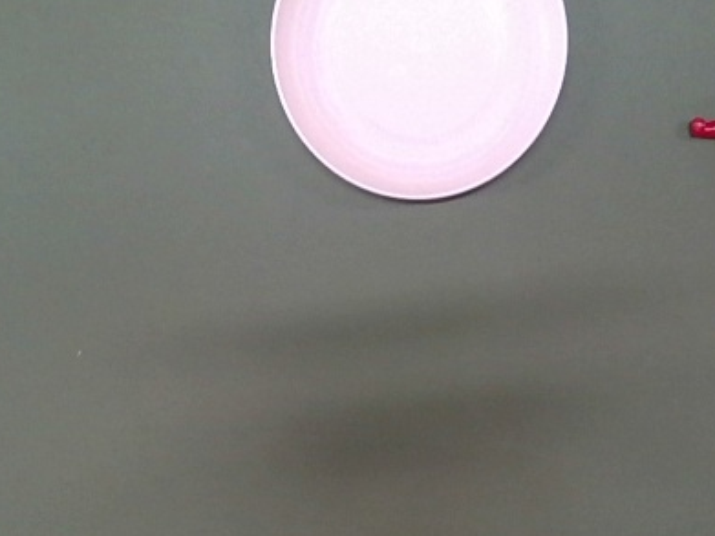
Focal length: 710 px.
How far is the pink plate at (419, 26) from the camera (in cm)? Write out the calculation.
Actual size ≈ 19.4 cm
Opposite edges: (271, 42), (565, 42)
Apparent size = 565 - 271 = 294 px
Depth = focal length × actual size / apparent size = 710 × 19.4 / 294 = 46.9 cm
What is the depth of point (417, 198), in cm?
49.6
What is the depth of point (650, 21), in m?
0.479
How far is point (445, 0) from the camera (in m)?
0.474
